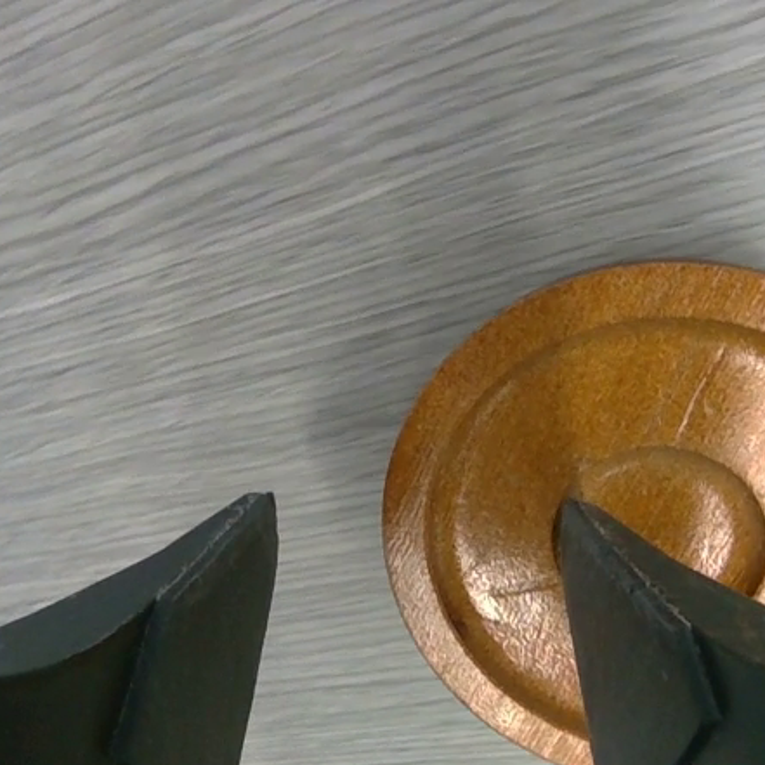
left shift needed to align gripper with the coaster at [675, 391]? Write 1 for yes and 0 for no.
0

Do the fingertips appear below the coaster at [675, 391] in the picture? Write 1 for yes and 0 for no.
1.

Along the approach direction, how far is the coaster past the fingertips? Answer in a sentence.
I'd say 9 mm.

